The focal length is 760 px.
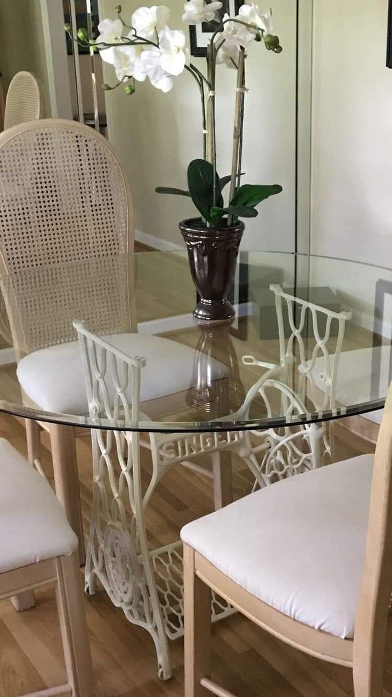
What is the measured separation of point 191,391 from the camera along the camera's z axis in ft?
4.70

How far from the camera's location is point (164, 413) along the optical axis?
134cm

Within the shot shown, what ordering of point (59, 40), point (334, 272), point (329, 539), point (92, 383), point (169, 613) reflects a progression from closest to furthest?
1. point (329, 539)
2. point (92, 383)
3. point (169, 613)
4. point (334, 272)
5. point (59, 40)

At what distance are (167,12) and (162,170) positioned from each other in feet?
5.93

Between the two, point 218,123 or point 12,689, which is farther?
point 218,123

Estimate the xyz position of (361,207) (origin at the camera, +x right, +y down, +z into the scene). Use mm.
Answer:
(693, -589, 3178)

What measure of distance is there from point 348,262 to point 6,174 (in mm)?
1012

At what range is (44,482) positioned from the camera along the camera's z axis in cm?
152

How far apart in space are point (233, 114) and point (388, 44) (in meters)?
0.78

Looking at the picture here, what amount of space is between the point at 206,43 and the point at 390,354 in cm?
197

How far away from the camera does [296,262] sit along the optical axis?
2262 millimetres

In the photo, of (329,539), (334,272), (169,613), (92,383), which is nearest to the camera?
(329,539)

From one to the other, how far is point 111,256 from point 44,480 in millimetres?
908

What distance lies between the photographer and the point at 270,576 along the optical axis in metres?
1.19

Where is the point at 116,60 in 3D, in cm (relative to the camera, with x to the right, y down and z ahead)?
(-16, -58, 152)

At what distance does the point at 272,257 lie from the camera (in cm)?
236

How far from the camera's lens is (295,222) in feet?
11.6

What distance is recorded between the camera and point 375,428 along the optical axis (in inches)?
102

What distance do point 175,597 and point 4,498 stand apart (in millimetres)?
563

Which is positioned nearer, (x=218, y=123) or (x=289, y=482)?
(x=289, y=482)

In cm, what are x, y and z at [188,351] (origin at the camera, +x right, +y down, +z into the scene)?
(-2, 1, 165)

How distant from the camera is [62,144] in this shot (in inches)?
84.5

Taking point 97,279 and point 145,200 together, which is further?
point 145,200
